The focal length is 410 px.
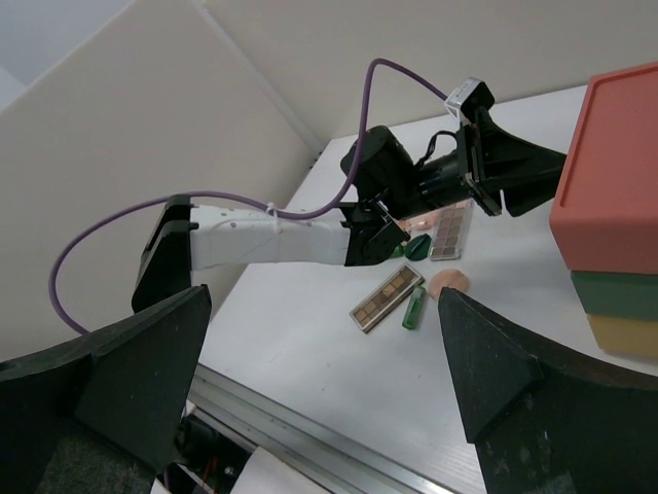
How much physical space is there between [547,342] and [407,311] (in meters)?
0.53

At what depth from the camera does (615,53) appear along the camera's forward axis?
669mm

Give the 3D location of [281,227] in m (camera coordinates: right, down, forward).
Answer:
(-0.063, -0.018, 0.450)

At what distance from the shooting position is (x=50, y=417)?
0.07 meters

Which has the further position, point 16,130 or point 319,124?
point 319,124

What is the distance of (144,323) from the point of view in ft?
0.34

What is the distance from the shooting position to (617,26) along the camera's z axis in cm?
63.5

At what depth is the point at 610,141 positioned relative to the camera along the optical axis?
329 millimetres

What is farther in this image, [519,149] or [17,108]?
[17,108]

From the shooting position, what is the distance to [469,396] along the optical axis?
11.4cm

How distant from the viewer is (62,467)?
7.3 cm

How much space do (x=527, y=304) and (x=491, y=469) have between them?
1.542 feet

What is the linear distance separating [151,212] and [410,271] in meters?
0.59

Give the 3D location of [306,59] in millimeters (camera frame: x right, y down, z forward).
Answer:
(-76, -447, 972)

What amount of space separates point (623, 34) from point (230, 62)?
833 mm

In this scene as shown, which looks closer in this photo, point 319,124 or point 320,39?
point 320,39

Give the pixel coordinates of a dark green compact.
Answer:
(416, 246)

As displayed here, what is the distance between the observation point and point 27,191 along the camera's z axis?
2.392 feet
